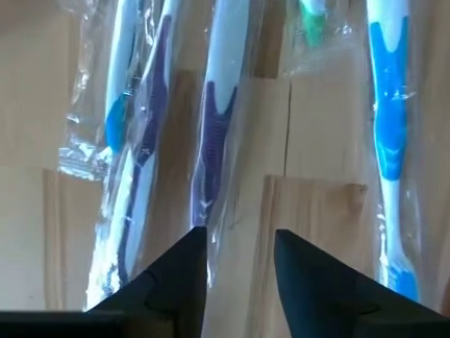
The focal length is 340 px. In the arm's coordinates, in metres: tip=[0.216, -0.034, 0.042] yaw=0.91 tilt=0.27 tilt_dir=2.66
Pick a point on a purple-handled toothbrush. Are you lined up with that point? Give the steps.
Purple-handled toothbrush: at (218, 136)
Going straight down, the gripper lands at: (238, 226)
Gap right in the image ≈ -0.009 m
Gap up in the image ≈ 0.039 m
Image right, in the arm's axes = (cos(yaw), sin(yaw)) = (cos(0.91), sin(0.91)) = (0.614, 0.790)
Image up, in the arm's axes = (-sin(yaw), cos(yaw)) = (-0.790, 0.614)
Move = gap right × image right + gap up × image up = -0.009 × (0.614, 0.790) + 0.039 × (-0.790, 0.614) = (-0.036, 0.017) m
Goal = tip + move = (0.216, -0.034) + (-0.036, 0.017) = (0.180, -0.017) m
Distance to move = √((-0.036)² + 0.017²) = 0.040 m
Lined up (within 0.02 m)? 0.040 ≥ 0.02, so no
